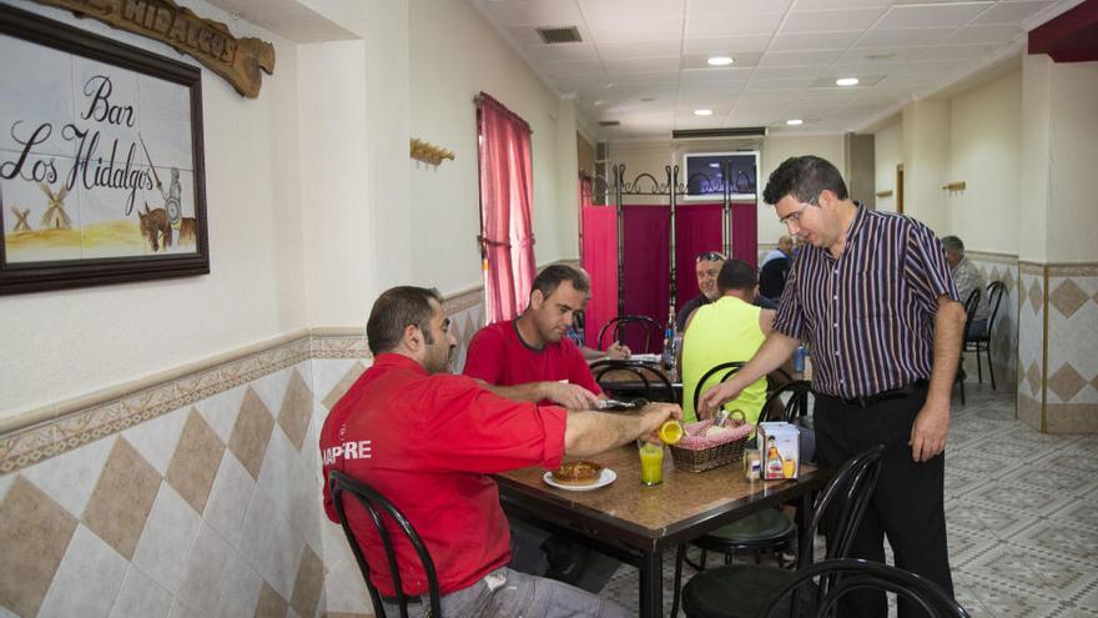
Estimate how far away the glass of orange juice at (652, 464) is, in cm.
209.0
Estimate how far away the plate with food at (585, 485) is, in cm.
211.7
